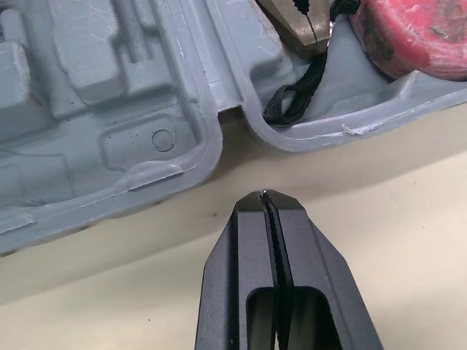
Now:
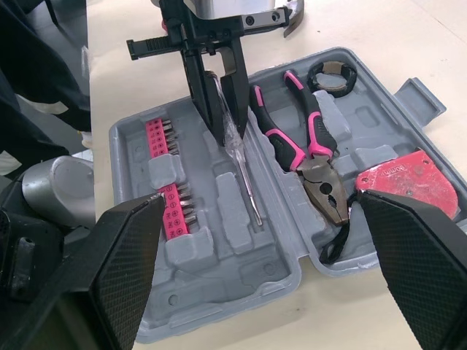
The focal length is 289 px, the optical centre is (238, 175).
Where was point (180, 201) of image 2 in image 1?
out of view
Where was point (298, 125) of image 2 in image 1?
out of view
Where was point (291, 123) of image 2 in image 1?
out of view
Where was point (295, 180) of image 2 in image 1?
out of view
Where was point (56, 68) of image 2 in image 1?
out of view
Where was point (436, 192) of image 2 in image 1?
out of view
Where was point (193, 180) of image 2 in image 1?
out of view
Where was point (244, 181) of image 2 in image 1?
out of view
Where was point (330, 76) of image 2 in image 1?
out of view
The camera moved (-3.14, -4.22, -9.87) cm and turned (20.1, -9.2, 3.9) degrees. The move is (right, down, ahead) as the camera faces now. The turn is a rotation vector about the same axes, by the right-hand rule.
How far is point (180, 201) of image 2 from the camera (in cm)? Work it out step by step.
In image 1: out of view, so can't triangulate
Depth by eye ≈ 23.0 cm
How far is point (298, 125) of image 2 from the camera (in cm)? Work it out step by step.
In image 1: out of view, so can't triangulate
Depth by eye ≈ 25.7 cm
